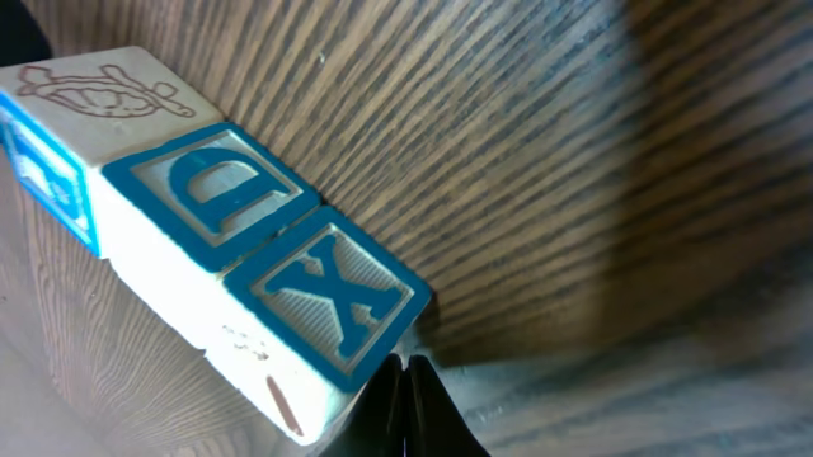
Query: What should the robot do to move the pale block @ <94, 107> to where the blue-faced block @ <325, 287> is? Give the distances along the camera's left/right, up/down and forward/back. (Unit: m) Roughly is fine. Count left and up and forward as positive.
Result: [-0.04, -0.03, 0.00]
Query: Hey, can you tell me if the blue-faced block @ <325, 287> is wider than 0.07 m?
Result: No.
